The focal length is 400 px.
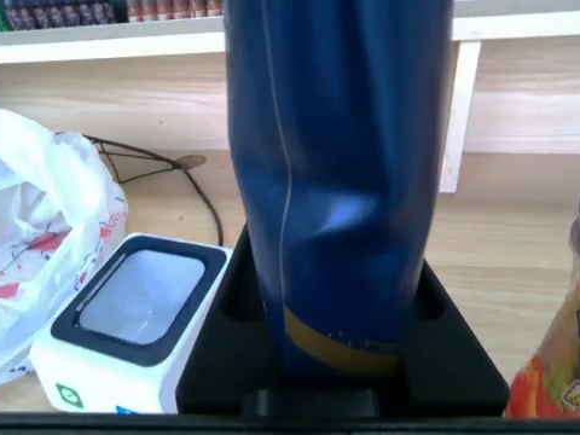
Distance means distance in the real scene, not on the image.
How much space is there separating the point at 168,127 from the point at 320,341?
0.563 m

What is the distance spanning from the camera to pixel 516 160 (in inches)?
18.32

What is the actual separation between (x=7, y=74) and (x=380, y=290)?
2.276 feet

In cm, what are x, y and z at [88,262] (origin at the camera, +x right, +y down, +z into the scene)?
(-17.1, 3.9, 33.6)

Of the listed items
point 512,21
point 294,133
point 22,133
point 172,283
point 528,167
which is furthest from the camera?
point 528,167

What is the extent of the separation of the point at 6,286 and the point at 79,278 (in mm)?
99

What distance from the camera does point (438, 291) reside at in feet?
0.286

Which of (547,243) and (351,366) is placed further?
(547,243)

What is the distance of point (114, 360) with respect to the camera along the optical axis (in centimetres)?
21.7

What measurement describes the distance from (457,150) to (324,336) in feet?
1.290

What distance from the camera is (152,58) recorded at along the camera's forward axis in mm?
513

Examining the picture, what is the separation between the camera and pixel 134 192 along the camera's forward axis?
50.9 centimetres

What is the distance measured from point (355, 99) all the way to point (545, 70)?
47.1cm

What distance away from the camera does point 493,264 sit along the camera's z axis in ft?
1.114

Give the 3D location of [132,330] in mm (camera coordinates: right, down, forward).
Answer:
(-93, 67, 234)

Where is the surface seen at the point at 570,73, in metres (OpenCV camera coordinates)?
(0.293, -0.151, 0.409)

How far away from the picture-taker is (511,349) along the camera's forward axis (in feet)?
0.888

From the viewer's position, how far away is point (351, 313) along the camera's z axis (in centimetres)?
6.1

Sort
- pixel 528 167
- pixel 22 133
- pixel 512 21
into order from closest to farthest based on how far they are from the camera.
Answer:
pixel 512 21
pixel 22 133
pixel 528 167

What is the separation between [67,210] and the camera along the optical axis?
36.4 centimetres

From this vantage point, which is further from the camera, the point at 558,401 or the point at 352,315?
the point at 558,401

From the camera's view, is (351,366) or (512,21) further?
(512,21)

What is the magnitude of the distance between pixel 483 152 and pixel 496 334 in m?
0.275
